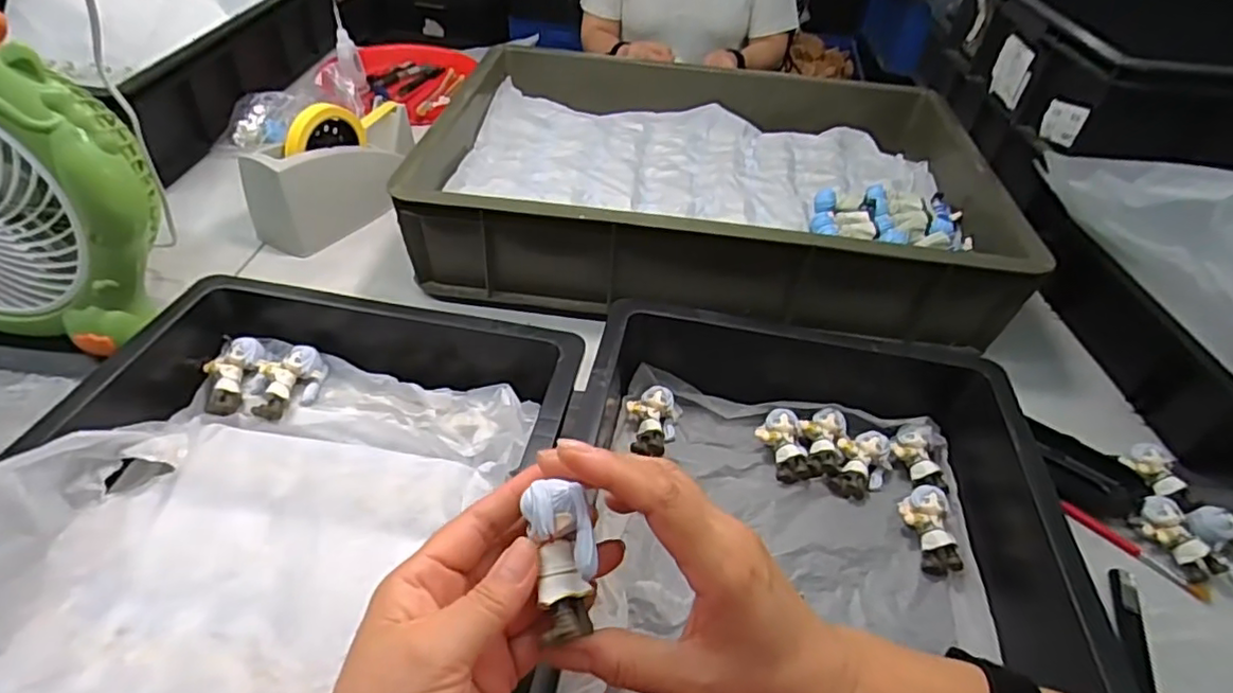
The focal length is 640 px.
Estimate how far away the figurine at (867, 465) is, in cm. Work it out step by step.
Edge pixels: (863, 432), (863, 499)
Physical span ~ 5.4 cm
Span in the image = 499 - 432 = 67 px
Distance = focal length * physical span / span in the image = 640 * 5.4 / 67 = 51.6 cm
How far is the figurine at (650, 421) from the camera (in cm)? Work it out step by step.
Edge pixels: (652, 385), (652, 456)
Physical span ~ 5.8 cm
Span in the image = 456 - 385 = 71 px
Distance = focal length * physical span / span in the image = 640 * 5.8 / 71 = 52.3 cm
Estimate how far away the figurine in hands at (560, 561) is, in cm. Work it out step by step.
Edge pixels: (550, 479), (580, 638)
Physical span ~ 6.4 cm
Span in the image = sqrt((580 - 550)**2 + (638 - 479)**2) = 162 px
Distance = focal length * physical span / span in the image = 640 * 6.4 / 162 = 25.3 cm
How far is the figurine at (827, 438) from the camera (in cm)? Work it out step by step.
Edge pixels: (824, 408), (824, 475)
Physical span ~ 5.5 cm
Span in the image = 475 - 408 = 67 px
Distance = focal length * physical span / span in the image = 640 * 5.5 / 67 = 52.5 cm
